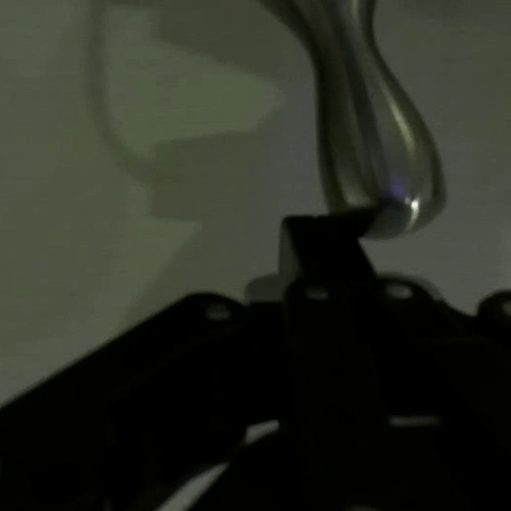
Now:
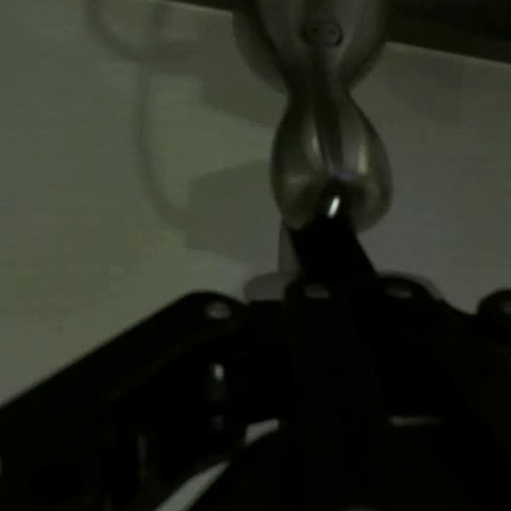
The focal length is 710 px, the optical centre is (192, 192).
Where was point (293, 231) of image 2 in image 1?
on the gripper
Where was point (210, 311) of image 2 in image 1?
on the gripper
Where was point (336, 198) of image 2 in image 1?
moved
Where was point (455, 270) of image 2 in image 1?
[475, 178]
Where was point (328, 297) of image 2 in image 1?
on the gripper
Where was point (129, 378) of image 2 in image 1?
on the gripper
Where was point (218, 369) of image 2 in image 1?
on the gripper
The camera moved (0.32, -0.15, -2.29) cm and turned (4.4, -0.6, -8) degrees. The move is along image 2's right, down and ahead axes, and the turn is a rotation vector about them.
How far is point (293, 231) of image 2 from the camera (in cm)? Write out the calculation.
Match in image 1: it moves with the camera, so can't triangulate
Depth by eye ≈ 15.9 cm
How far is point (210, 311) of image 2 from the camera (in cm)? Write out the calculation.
Match in image 1: it moves with the camera, so can't triangulate
Depth by eye ≈ 11.8 cm
